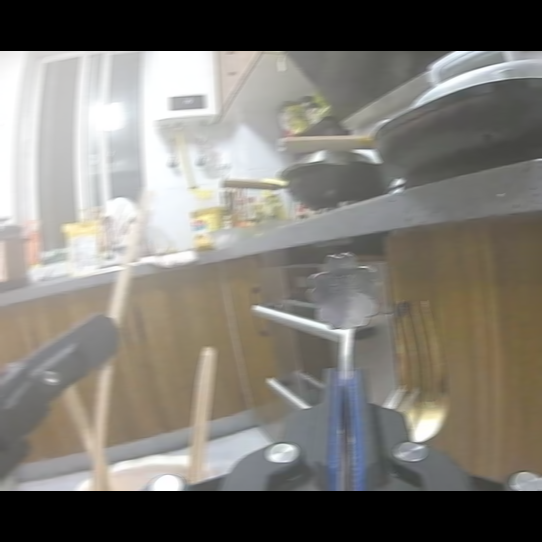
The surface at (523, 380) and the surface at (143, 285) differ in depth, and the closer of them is the surface at (523, 380).
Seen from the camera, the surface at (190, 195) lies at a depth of 1.95 meters.
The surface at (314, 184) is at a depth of 1.09 meters.
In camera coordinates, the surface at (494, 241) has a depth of 0.31 meters.
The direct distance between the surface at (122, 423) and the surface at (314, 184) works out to 1.17 meters.
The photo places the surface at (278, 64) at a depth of 1.38 meters.
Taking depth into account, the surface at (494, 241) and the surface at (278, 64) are 1.37 meters apart.
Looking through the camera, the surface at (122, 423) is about 1.34 meters away.
